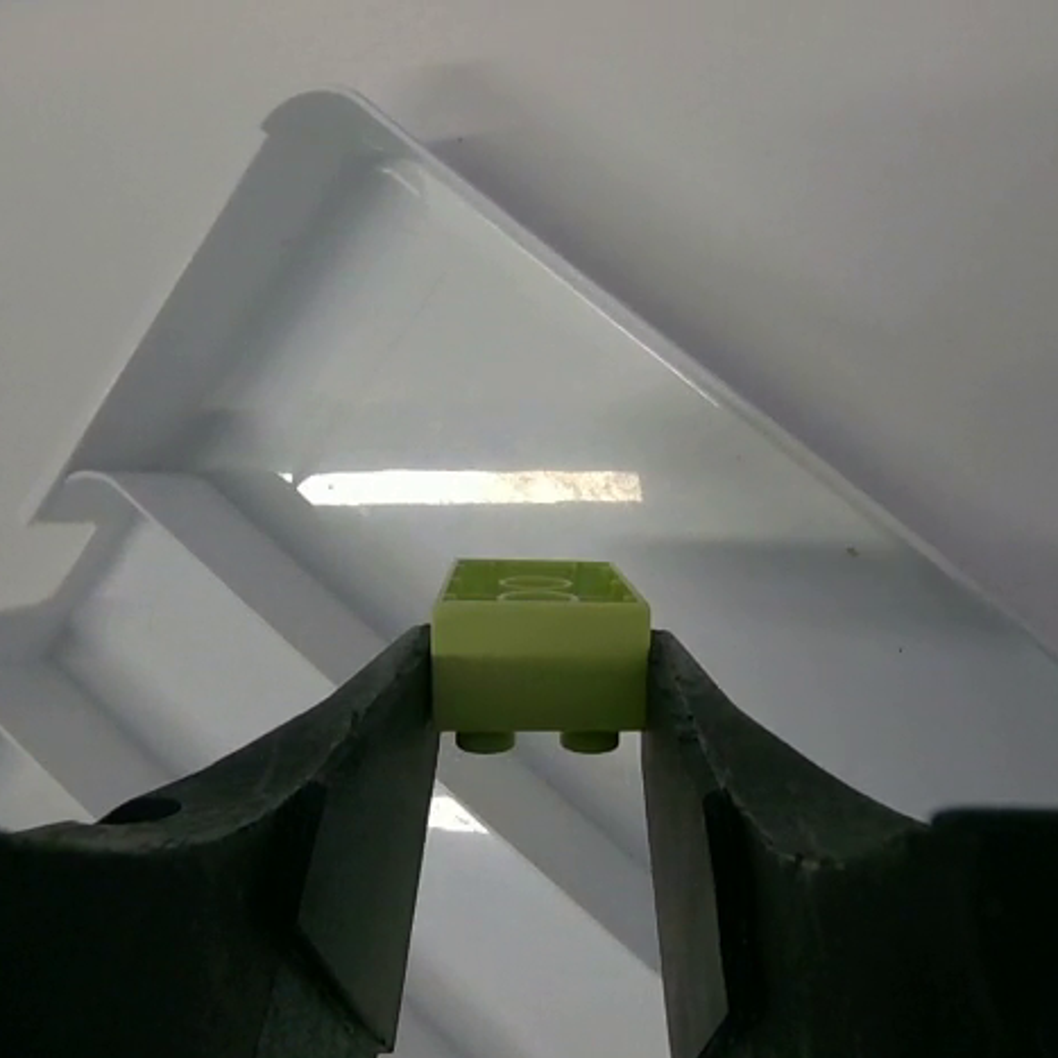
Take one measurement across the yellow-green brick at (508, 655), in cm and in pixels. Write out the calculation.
Physical span ≈ 3.2 cm
Endpoints: (431, 655), (646, 655)
Span in the image = 646 − 431 = 215 px
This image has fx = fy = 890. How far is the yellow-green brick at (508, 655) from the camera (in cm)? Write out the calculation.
Distance = focal length × physical span ÷ span in the image = 890 × 3.2 ÷ 215 = 13.2 cm
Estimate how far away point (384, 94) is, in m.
0.234
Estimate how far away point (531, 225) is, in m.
0.226
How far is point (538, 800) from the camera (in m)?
0.235
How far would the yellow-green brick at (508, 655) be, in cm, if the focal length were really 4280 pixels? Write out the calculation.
Distance = focal length × physical span ÷ span in the image = 4280 × 3.2 ÷ 215 = 63.7 cm
